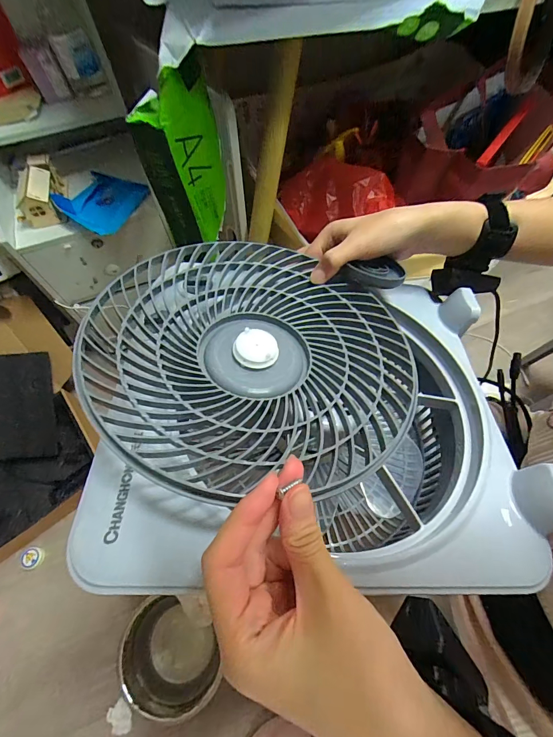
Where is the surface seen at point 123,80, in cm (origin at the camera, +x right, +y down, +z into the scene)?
(-27.9, -52.6, 62.5)

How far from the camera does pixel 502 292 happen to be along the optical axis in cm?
104.0

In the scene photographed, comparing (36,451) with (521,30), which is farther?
(36,451)

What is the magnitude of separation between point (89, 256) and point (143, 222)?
0.14m

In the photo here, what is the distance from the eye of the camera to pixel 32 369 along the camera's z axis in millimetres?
820

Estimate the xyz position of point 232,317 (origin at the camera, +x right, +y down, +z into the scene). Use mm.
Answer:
(-41, -47, 317)

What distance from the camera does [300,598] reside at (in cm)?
15.3

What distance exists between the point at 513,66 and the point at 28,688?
1.32 meters

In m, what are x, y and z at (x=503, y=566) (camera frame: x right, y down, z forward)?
(0.153, 0.134, 0.232)

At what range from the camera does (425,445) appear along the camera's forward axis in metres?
0.38

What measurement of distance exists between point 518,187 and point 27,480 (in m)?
1.22

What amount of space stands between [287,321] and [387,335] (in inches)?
3.63

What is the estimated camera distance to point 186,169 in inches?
16.07

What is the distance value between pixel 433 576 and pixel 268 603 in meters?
0.12

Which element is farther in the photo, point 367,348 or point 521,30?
point 521,30

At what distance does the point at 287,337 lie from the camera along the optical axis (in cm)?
31.2

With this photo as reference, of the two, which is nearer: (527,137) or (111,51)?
(111,51)

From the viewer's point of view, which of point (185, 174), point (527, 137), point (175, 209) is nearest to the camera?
point (185, 174)

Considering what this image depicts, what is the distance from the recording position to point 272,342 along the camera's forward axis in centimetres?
29.1

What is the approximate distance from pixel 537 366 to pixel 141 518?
3.415 feet

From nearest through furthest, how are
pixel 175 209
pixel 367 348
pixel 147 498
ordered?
pixel 147 498
pixel 367 348
pixel 175 209

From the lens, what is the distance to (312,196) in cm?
61.9

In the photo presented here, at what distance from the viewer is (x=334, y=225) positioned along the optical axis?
350 mm
